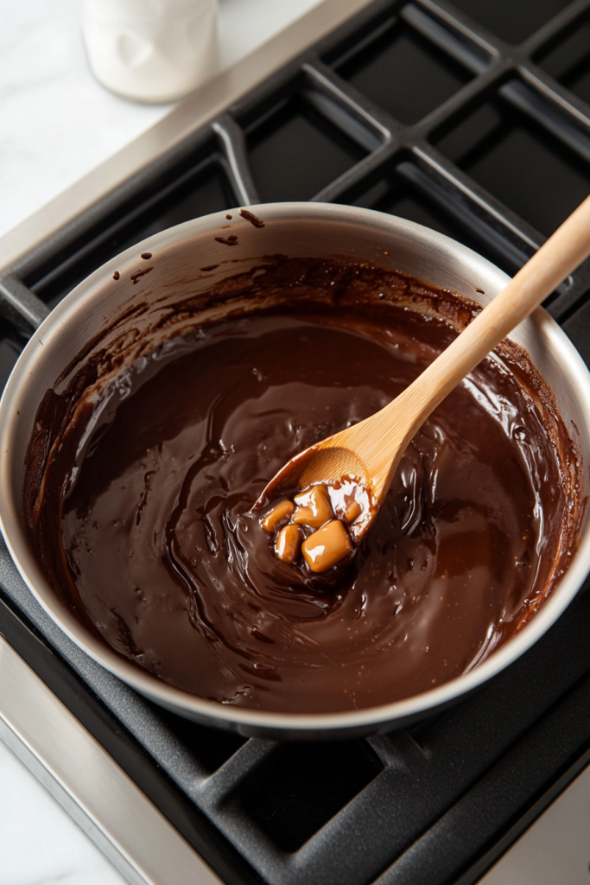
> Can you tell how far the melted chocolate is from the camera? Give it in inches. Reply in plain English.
17.8 in, roughly.
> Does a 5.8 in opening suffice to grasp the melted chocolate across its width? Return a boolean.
False
